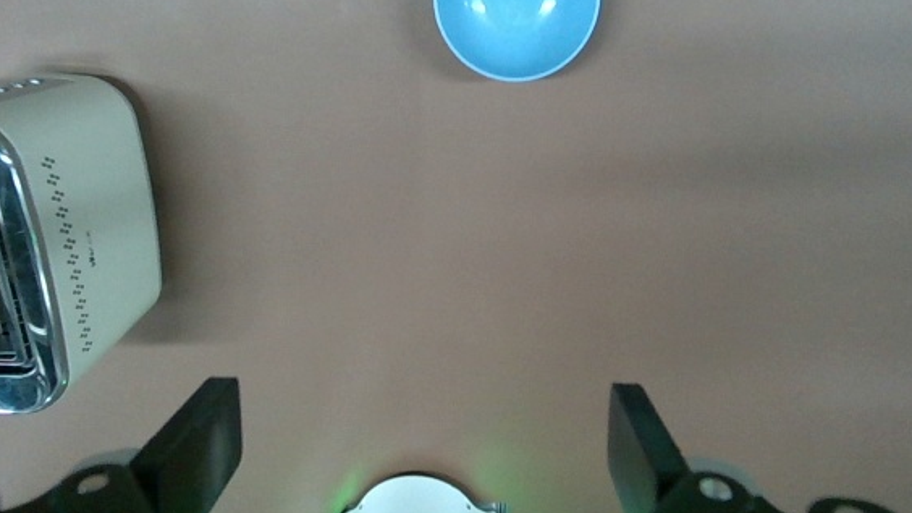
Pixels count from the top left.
Q: A vertical line starts at the photo's centre and slides sideways. To reach a side edge without ever crossing the toaster at (49, 212), which way should it slide, right or left?
A: right
Q: Which half of the photo should I crop off to keep the toaster at (49, 212), left or right?
A: right
